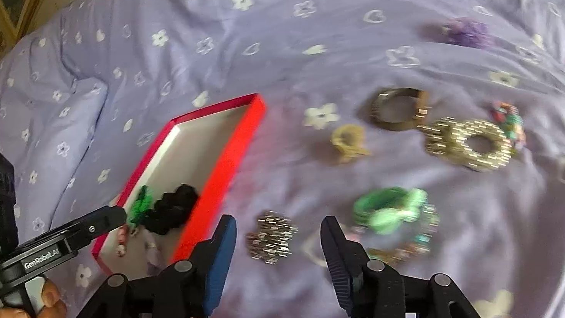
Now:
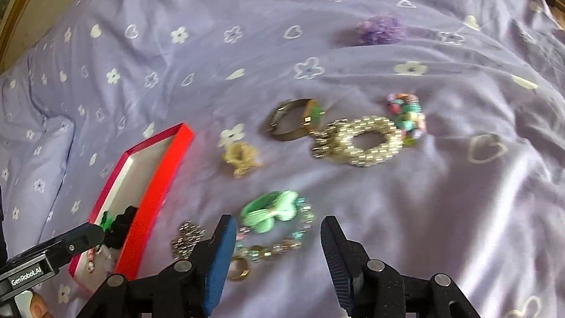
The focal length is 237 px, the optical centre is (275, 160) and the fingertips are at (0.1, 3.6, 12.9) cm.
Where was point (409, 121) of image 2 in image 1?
[513, 132]
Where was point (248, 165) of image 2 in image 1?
[357, 152]
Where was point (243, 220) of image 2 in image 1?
[364, 219]
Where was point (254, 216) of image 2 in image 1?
[380, 215]
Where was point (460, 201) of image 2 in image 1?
[556, 218]
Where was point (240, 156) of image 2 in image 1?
[348, 141]
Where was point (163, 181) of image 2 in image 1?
[232, 158]
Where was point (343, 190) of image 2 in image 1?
[463, 194]
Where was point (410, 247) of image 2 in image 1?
[522, 260]
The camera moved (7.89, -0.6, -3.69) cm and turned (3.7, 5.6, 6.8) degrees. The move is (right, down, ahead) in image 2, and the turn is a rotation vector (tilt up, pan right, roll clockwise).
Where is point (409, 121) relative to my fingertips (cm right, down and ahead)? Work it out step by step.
Same point in image 1: (513, 132)
Lens distortion: too large to triangulate
Depth: about 19.0 cm
Right of the camera: about 12.3 cm
Down from the camera: about -3.5 cm
From the fingertips = (right, down, depth) - fingertips = (12.3, -3.5, 19.0) - (0.1, 3.6, 12.9) = (12.2, -7.1, 6.1) cm
Would closing now pinch that exact spot? no
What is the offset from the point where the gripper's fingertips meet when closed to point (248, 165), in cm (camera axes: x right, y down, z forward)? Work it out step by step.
Same point in image 1: (357, 152)
Lens distortion: small
Corrected for the turn = (357, 152) rotated by (-3.7, -5.6, -6.8) degrees = (331, 159)
Shift in x = 331 - 248 = 83 px
Pixels from centre = 331 - 275 = 56 px
Depth = (focal length * move right - pixels from centre * move ahead) / shift = (237 * 7.89 - 56 * (-3.69)) / 83 = (1869.93 - (-206.64)) / 83 = 2076.57 / 83 = 25.0 cm
Right of the camera = (x - centre x) * depth / focal length = (248 - 275) * 25.0 / 237 = -2.8 cm
Down from the camera = (y - centre y) * depth / focal length = (165 - 160) * 25.0 / 237 = 0.5 cm
From the fingertips = (right, down, depth) - fingertips = (-2.8, 0.5, 25.0) - (0.1, 3.6, 12.9) = (-2.9, -3.1, 12.1) cm
Would closing now pinch that exact spot? no
